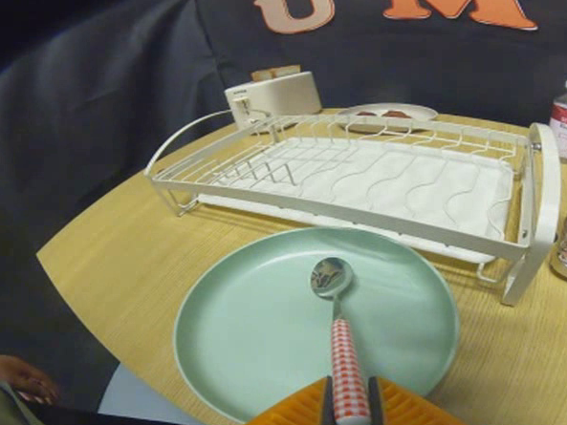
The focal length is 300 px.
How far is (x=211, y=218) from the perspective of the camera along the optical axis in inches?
15.66

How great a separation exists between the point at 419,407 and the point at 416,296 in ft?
0.392

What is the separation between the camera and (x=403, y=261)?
21.6 cm

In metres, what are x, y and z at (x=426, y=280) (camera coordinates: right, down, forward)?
(0.104, 0.047, 0.196)

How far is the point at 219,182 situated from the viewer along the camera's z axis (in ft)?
1.635

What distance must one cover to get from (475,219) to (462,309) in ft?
0.424

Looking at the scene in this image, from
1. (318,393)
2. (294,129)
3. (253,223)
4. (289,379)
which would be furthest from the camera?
(294,129)

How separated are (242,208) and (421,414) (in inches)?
12.72

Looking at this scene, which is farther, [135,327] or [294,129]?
[294,129]

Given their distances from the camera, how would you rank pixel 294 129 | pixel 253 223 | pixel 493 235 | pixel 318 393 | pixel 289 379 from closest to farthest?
pixel 318 393
pixel 289 379
pixel 493 235
pixel 253 223
pixel 294 129

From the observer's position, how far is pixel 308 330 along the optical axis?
20.3 centimetres

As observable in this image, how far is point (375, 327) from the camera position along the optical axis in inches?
7.50

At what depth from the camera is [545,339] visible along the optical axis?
0.461 ft

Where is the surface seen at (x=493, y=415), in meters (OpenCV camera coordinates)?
(0.128, 0.118, 0.115)

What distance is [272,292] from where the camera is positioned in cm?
24.2

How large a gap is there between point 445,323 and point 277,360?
119 millimetres

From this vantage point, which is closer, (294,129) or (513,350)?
(513,350)

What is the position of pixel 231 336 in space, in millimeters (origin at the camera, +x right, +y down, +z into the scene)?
(-42, 93, 214)

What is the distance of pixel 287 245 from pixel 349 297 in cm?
7.8

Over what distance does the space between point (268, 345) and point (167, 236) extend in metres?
0.259

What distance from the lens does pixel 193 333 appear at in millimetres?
215

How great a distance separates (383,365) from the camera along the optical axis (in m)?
0.164

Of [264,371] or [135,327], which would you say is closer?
[264,371]
